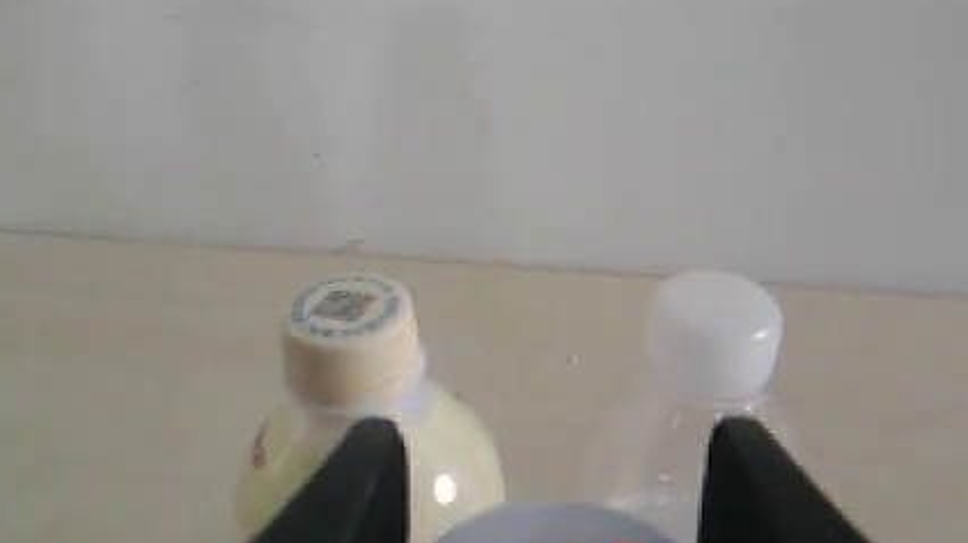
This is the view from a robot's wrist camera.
Is the beige ribbed cap @ (349, 335)'s pixel column index in the image lower than the white cap @ (712, 319)'s?
[A] yes [B] no
A
Between the claim that the white cap @ (712, 319) is further left than the beige ribbed cap @ (349, 335) and the claim that the beige ribbed cap @ (349, 335) is further left than the white cap @ (712, 319), which is correct, the second claim or the first claim?
[A] the first claim [B] the second claim
B
